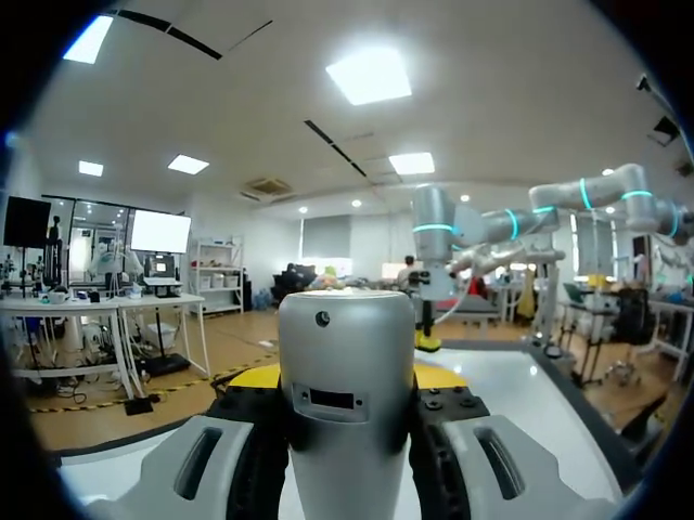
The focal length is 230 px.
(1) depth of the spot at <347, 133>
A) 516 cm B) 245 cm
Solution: B
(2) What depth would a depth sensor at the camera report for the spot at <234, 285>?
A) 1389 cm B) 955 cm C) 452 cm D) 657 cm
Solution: C
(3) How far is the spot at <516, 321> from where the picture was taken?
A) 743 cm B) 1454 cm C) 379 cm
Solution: C
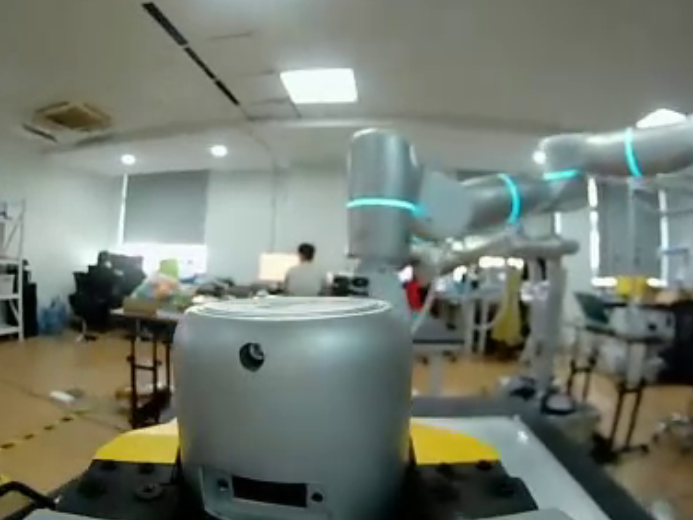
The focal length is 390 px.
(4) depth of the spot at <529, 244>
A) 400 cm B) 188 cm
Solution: B
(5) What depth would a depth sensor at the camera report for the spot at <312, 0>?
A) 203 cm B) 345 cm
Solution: A
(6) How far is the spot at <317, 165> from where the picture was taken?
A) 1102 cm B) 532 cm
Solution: B
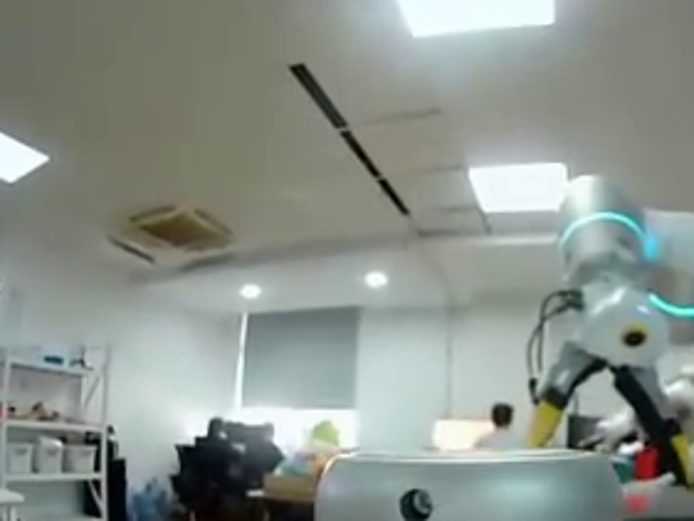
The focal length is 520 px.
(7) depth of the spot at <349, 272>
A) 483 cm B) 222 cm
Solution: A
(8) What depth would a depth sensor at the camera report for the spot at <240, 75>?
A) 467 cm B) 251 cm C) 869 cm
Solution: B
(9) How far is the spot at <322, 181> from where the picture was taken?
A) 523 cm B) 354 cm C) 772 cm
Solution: B
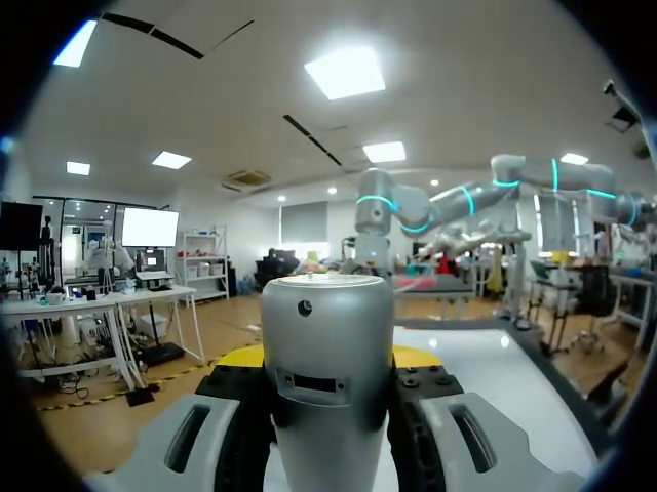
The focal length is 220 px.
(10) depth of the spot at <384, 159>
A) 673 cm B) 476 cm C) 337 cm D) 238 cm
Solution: C
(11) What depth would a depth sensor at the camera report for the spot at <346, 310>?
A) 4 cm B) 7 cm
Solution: B
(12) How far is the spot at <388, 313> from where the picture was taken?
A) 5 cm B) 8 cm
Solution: B
